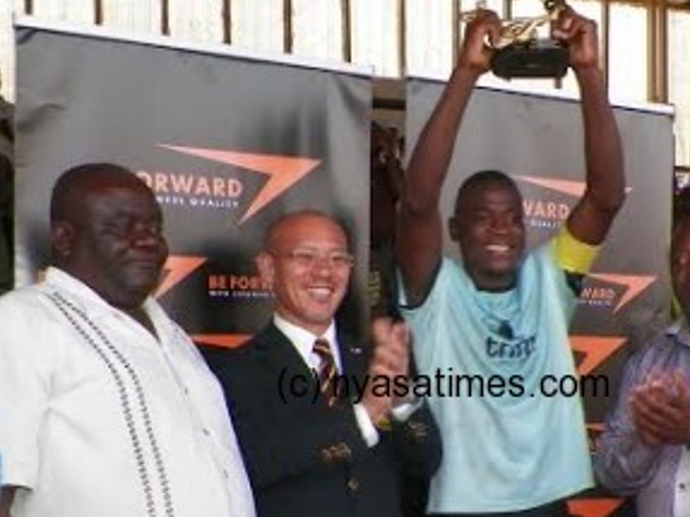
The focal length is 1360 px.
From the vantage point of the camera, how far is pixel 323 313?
311 centimetres

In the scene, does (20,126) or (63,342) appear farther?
(20,126)

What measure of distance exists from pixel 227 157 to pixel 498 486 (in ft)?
3.55

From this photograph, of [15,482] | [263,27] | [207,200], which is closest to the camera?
[15,482]

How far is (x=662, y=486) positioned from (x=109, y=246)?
4.58 ft

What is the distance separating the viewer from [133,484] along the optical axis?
7.95 ft

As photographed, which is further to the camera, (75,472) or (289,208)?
(289,208)

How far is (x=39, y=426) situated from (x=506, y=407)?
1.30m

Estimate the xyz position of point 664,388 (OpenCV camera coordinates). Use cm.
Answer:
(69, 28, 288)

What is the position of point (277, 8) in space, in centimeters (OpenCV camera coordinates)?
(-75, -280, 1572)

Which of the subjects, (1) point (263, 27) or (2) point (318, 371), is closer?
(2) point (318, 371)

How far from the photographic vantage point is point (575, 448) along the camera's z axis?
3358 mm

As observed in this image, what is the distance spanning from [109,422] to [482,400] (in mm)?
1135

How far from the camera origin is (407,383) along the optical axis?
3.14 meters

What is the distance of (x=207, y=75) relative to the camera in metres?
3.51

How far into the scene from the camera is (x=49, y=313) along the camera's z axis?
2.50m

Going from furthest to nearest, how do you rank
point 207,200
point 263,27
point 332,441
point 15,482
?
1. point 263,27
2. point 207,200
3. point 332,441
4. point 15,482

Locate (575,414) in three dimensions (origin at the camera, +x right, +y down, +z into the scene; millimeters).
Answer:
(586, 396, 3420)

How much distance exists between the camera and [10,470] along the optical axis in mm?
2319

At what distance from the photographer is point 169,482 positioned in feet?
8.09

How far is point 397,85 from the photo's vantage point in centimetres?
1102

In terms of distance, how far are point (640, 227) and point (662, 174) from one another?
0.20 metres

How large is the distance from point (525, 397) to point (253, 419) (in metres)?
0.73
